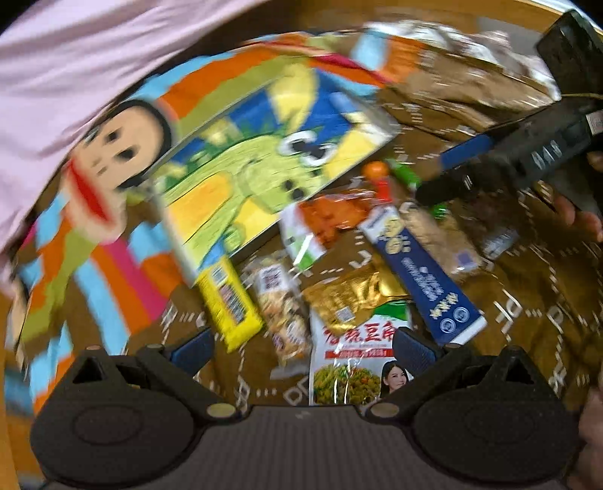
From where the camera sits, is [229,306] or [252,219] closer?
[229,306]

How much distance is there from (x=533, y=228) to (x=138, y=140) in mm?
637

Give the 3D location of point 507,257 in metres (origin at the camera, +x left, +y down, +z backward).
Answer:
(-0.203, -0.005, -0.225)

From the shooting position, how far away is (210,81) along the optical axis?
1.480 feet

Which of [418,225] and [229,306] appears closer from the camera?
[418,225]

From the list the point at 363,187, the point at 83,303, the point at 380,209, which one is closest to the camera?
the point at 380,209

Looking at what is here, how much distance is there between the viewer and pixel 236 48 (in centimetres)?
53.0

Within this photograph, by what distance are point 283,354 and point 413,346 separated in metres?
0.16

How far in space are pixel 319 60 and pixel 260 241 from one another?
409mm

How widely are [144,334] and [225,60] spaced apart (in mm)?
560

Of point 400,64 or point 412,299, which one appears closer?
point 412,299

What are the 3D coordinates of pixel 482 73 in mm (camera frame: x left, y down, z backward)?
(-251, -264, -264)

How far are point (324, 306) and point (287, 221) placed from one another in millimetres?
125

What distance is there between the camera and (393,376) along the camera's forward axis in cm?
21.9

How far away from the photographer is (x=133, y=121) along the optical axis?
441 mm

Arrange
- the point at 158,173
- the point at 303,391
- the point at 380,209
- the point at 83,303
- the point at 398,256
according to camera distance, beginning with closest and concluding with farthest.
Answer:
1. the point at 303,391
2. the point at 398,256
3. the point at 380,209
4. the point at 83,303
5. the point at 158,173

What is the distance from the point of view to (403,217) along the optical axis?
292mm

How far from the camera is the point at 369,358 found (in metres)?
0.23

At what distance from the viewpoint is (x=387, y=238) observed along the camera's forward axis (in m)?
0.27

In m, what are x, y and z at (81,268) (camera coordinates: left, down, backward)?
(0.397, 0.013, -0.383)

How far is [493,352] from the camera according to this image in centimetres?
19.3

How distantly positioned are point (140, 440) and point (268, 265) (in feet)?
0.89

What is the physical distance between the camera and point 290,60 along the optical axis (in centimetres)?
48.8
